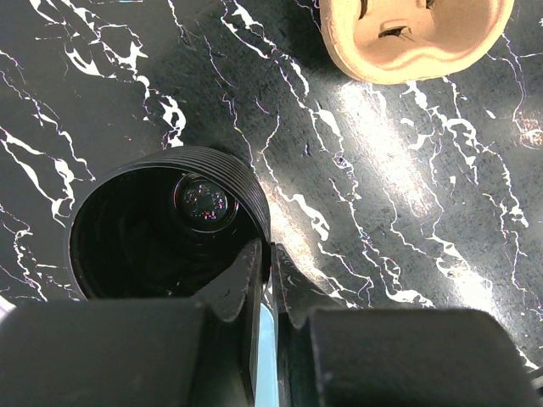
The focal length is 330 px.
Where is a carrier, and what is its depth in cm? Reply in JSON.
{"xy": [416, 38], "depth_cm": 21.3}
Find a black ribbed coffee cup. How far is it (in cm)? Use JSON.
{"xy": [161, 237], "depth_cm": 21.1}
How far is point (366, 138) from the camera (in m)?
0.275
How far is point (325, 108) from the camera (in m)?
0.266
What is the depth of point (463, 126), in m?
0.274
